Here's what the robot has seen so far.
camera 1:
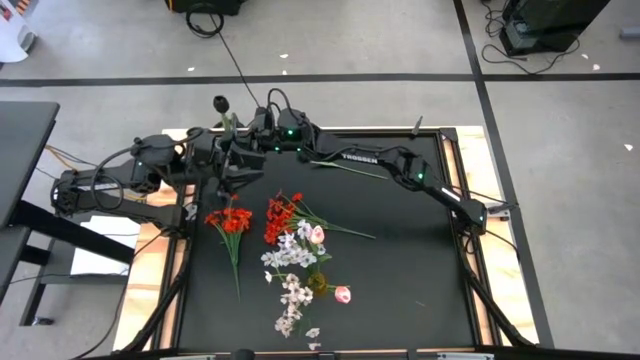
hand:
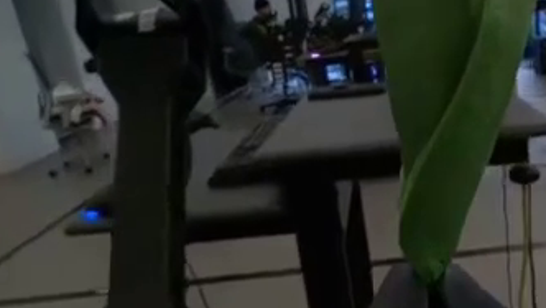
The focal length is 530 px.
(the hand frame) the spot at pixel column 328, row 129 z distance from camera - 3.0 ft
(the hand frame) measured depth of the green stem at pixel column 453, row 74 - 0.3 ft
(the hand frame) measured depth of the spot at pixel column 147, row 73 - 1.4 ft
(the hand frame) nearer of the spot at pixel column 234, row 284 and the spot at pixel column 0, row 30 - the spot at pixel column 234, row 284
